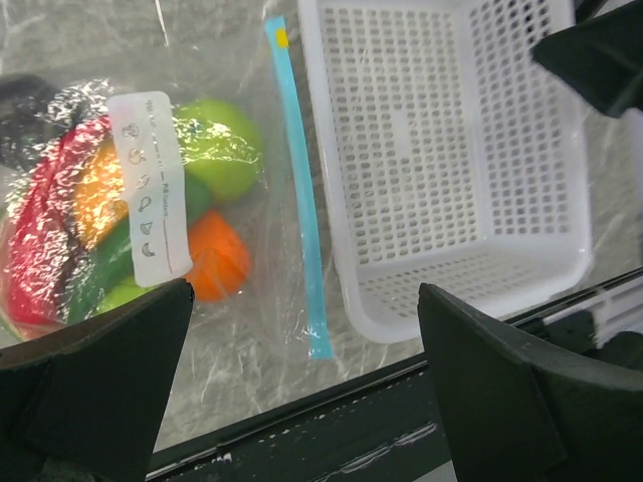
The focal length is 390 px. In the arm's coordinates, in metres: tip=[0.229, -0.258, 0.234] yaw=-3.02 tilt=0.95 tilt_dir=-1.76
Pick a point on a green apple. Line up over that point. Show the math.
Green apple: at (219, 141)
Spot straight below the gripper: (231, 267)
Error right in the picture ~ -0.013 m
Error up in the picture ~ 0.089 m
Picture right, in the arm's axes = (cos(yaw), sin(yaw)) = (cos(-3.02), sin(-3.02)) = (-0.993, -0.121)
Picture up, in the arm's axes = (-sin(yaw), cos(yaw)) = (0.121, -0.993)
Move = error right * picture right + error up * picture up = -0.013 * (-0.993, -0.121) + 0.089 * (0.121, -0.993) = (0.024, -0.087) m
New position = tip + move = (0.229, -0.258) + (0.024, -0.087) = (0.253, -0.345) m
Distance to move = sqrt(0.024**2 + (-0.087)**2) = 0.090 m
Lined up before the move (within 0.02 m)? 0.090 >= 0.02, so no
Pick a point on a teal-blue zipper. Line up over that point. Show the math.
Teal-blue zipper: at (319, 348)
Spot straight below the gripper: (231, 267)
Error right in the picture ~ 0.058 m
Error up in the picture ~ -0.056 m
Picture right, in the arm's axes = (cos(yaw), sin(yaw)) = (cos(-3.02), sin(-3.02)) = (-0.993, -0.121)
Picture up, in the arm's axes = (-sin(yaw), cos(yaw)) = (0.121, -0.993)
Move = error right * picture right + error up * picture up = 0.058 * (-0.993, -0.121) + (-0.056) * (0.121, -0.993) = (-0.064, 0.049) m
New position = tip + move = (0.229, -0.258) + (-0.064, 0.049) = (0.165, -0.209) m
Distance to move = sqrt((-0.064)**2 + 0.049**2) = 0.081 m
Lined up before the move (within 0.02 m)? 0.081 >= 0.02, so no
